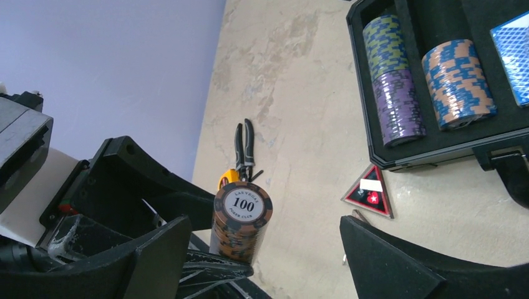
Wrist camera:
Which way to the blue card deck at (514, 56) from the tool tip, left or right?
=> right
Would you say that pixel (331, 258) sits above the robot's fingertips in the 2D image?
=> no
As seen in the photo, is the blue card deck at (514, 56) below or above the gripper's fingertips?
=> above
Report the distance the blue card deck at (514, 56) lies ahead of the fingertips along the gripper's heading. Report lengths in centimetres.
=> 10.2
